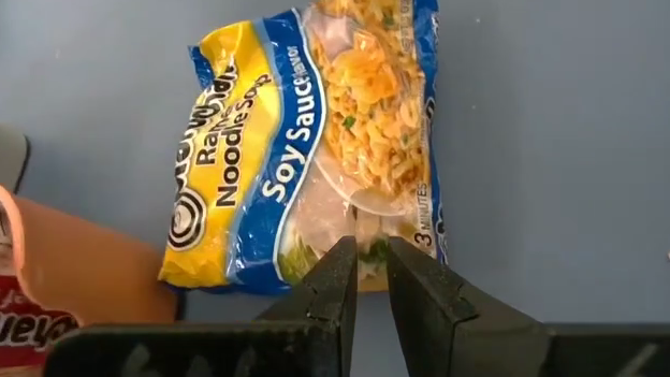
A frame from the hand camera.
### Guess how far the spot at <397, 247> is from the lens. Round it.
The camera is 10 cm from the spot at <397, 247>.

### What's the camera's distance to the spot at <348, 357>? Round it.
8 cm, roughly.

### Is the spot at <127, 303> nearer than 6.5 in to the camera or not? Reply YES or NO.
YES

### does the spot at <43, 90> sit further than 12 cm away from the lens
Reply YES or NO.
YES

